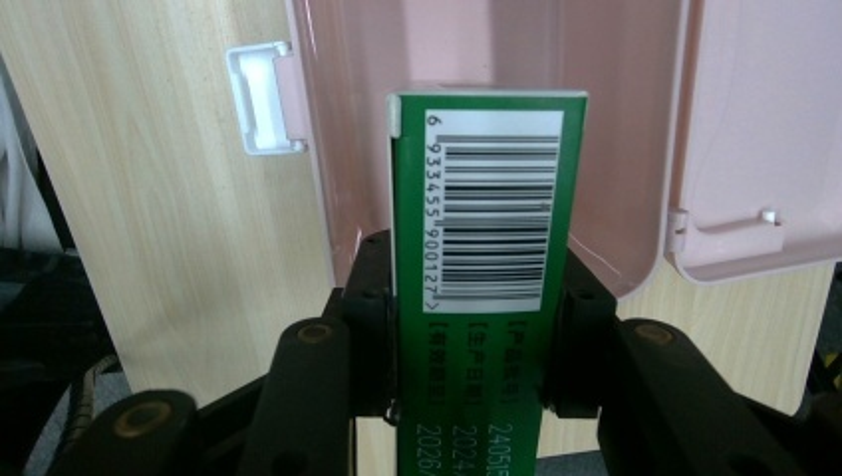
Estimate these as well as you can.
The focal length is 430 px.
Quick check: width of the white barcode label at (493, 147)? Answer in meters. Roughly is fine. About 0.02 m
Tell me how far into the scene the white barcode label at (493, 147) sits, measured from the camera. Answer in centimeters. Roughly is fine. About 7 cm
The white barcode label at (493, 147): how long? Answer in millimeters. About 35 mm
